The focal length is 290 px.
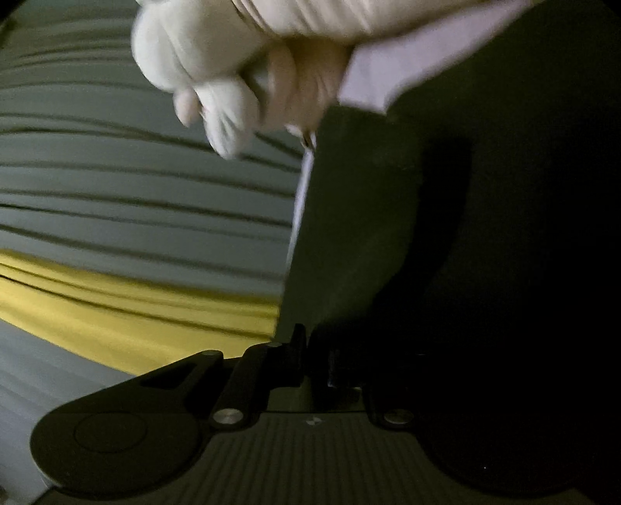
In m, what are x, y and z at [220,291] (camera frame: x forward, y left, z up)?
(1.095, 0.390, -0.091)

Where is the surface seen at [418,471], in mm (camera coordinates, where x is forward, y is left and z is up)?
(40, -18, -36)

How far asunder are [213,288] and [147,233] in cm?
35.3

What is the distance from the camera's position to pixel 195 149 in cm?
104.1

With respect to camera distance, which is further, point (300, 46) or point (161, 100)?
point (161, 100)

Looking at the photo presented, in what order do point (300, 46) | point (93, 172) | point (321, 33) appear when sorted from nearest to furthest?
point (321, 33)
point (300, 46)
point (93, 172)

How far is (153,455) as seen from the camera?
0.131 ft

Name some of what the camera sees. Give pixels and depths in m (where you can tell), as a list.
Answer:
- sheet (408, 70): 0.170 m
- pants (369, 233)
- white glove (233, 70): 0.245 m

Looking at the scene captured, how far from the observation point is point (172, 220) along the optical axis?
1.033m

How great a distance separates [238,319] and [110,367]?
2.049 feet

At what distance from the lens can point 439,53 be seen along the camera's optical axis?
0.451 feet

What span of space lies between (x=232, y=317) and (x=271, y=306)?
0.161 metres

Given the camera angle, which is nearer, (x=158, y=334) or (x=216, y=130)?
(x=216, y=130)

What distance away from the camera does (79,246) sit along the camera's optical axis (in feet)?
2.978

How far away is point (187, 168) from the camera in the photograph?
103.8 cm

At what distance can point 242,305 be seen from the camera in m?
1.100

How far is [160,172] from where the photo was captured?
3.297 ft

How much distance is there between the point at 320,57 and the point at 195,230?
93.4 cm
